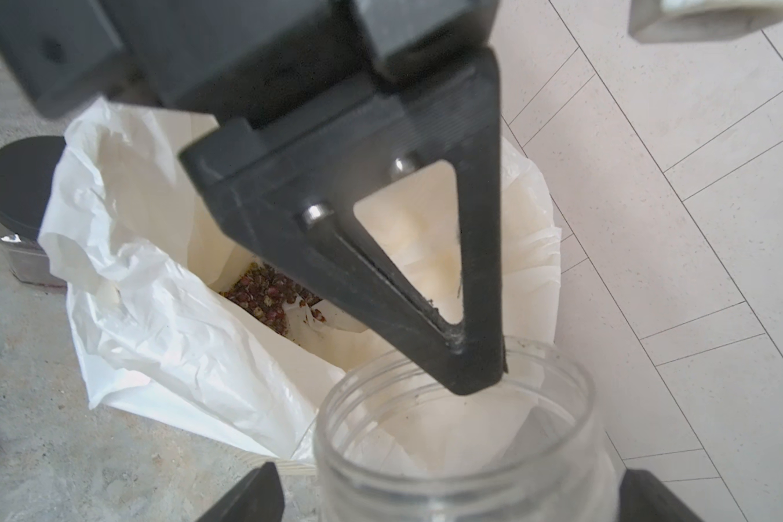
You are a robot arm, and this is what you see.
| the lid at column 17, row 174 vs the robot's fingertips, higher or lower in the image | higher |
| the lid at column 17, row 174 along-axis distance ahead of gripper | 23.0 cm |
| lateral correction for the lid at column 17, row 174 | left: 33.0 cm |
